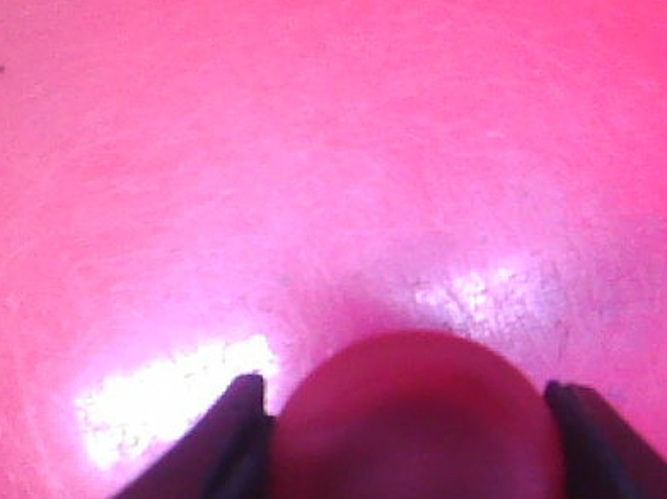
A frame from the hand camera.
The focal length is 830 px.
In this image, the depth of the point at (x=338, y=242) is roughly 178 mm.
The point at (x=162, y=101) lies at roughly 185 mm from the camera.
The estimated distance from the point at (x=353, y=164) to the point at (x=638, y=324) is 70 mm.
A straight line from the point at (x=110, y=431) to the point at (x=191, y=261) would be 38 mm long.
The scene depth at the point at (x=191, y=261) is 179 mm.
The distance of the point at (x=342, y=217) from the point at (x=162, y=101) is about 46 mm.
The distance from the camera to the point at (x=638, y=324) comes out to 172 mm.
